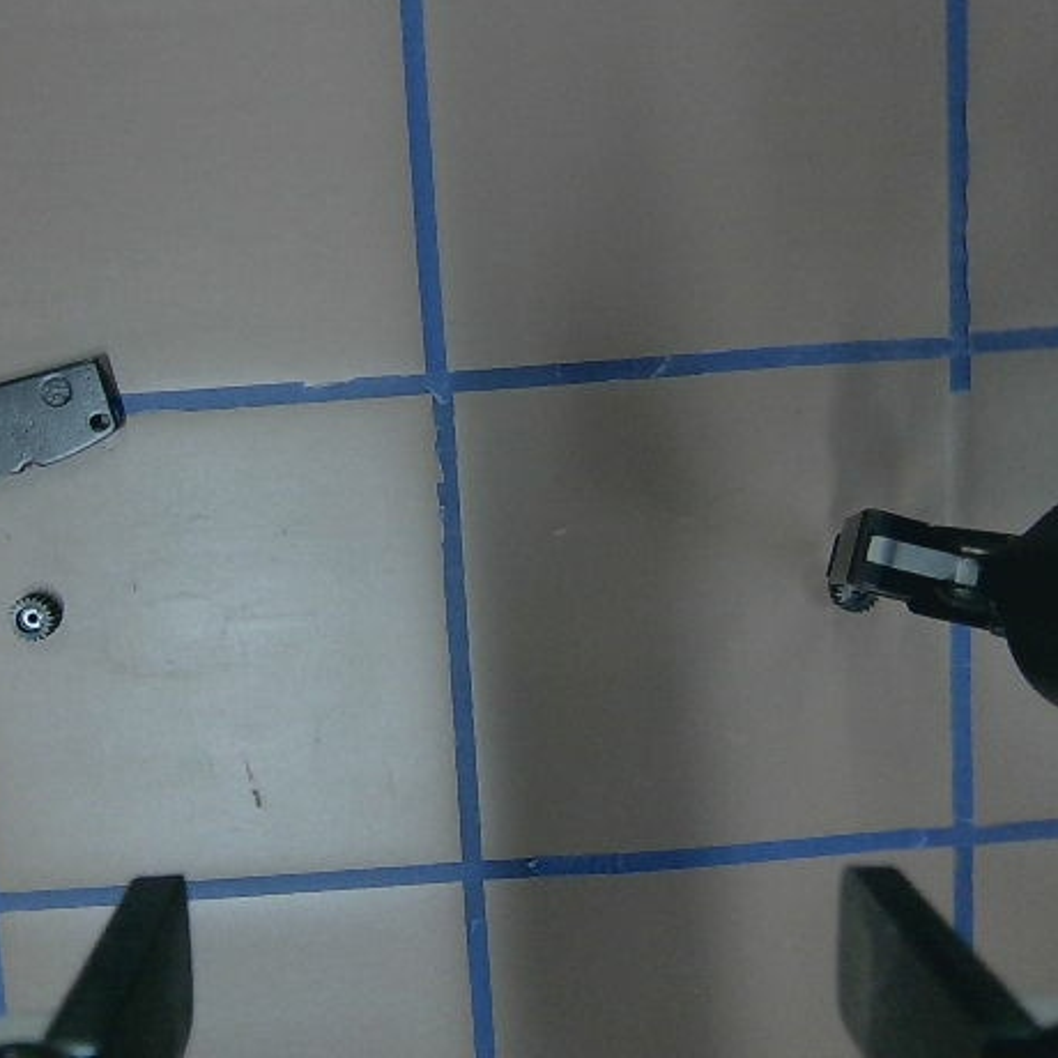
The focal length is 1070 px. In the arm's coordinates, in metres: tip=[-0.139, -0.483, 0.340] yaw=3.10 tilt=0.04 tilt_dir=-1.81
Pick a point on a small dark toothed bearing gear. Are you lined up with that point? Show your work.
Small dark toothed bearing gear: pixel (37, 610)
Going straight down, the gripper lands at: (450, 579)
Gap right in the image ≈ -0.195 m
Gap up in the image ≈ -0.010 m
Image right, in the arm's axes = (cos(yaw), sin(yaw)) = (cos(3.10), sin(3.10)) = (-0.999, 0.042)
Image up, in the arm's axes = (-sin(yaw), cos(yaw)) = (-0.042, -0.999)
Move = gap right · image right + gap up · image up = -0.195 · (-0.999, 0.042) + (-0.010) · (-0.042, -0.999) = (0.195, 0.002) m
Target = tip + move = (-0.139, -0.483) + (0.195, 0.002) = (0.056, -0.481) m
Length of the move = √(0.195² + 0.002²) = 0.195 m
Lined up (within 0.02 m)? 0.195 ≥ 0.02, so no
